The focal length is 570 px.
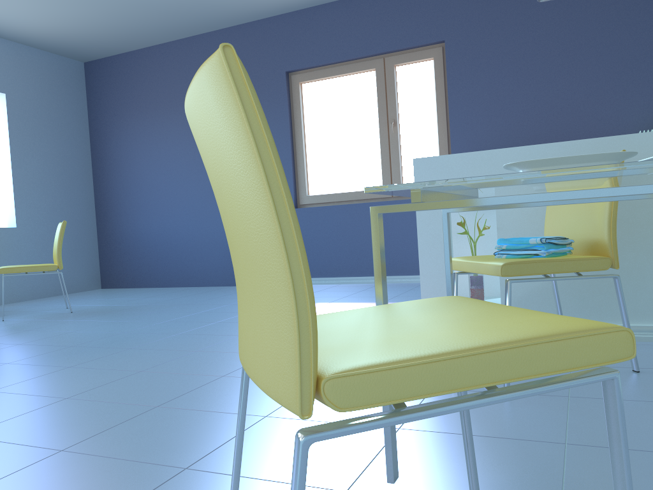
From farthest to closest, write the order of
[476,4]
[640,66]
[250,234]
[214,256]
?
[214,256] → [476,4] → [640,66] → [250,234]

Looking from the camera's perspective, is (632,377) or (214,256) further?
(214,256)

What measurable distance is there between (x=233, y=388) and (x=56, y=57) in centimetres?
530

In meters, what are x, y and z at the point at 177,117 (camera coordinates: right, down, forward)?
(-1.51, -1.30, 5.74)

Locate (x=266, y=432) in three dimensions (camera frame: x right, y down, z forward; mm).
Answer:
(-154, 484, 1463)

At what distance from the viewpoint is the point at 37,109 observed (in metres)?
5.66

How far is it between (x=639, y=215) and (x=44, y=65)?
5.69 m

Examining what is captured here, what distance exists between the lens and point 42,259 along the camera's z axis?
563 cm

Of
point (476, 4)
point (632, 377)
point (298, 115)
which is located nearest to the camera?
point (632, 377)

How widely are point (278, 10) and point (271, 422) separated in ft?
14.5

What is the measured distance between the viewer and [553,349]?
0.63 metres

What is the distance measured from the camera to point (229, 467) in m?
1.25

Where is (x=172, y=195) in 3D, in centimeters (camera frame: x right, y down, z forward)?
(-159, -51, 582)

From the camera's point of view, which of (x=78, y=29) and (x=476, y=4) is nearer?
(x=476, y=4)

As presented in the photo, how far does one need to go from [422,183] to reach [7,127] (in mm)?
5468

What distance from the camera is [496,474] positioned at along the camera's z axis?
1139mm

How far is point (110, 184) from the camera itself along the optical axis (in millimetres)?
6159

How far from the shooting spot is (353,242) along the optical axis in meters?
5.03

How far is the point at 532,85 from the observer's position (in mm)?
4351

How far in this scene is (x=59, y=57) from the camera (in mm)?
5930

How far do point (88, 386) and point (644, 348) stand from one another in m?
2.04

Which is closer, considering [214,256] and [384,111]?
[384,111]

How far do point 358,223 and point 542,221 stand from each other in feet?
9.02
